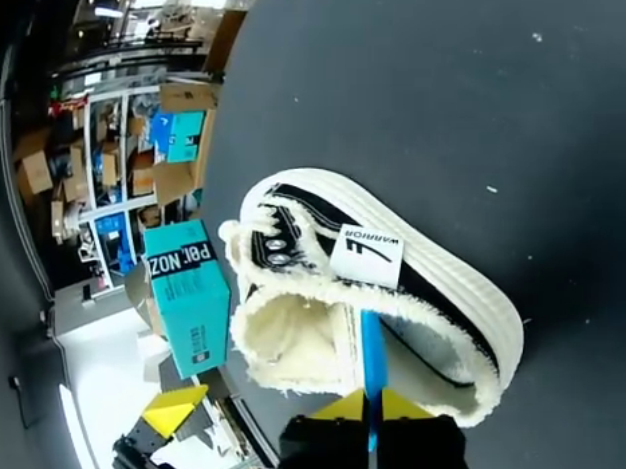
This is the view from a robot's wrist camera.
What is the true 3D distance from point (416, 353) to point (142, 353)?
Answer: 3767 mm
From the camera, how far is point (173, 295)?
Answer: 464 mm
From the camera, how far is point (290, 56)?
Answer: 272 mm
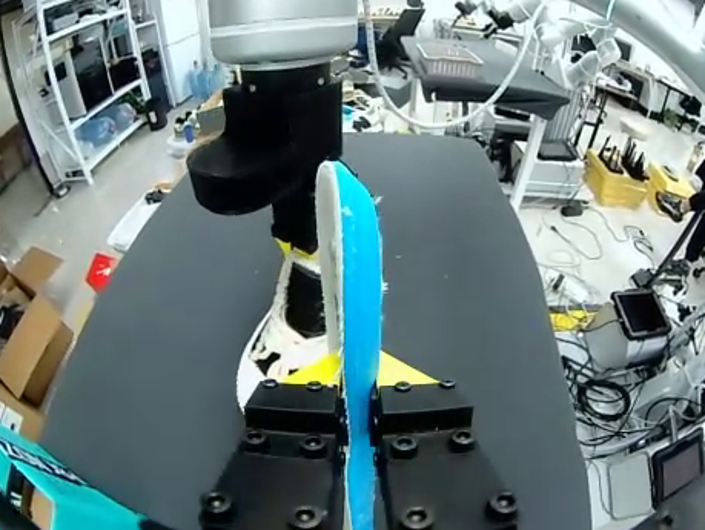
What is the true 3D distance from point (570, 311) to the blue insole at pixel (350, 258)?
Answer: 1492 mm
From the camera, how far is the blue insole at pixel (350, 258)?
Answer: 86 mm
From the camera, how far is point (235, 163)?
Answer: 184 mm
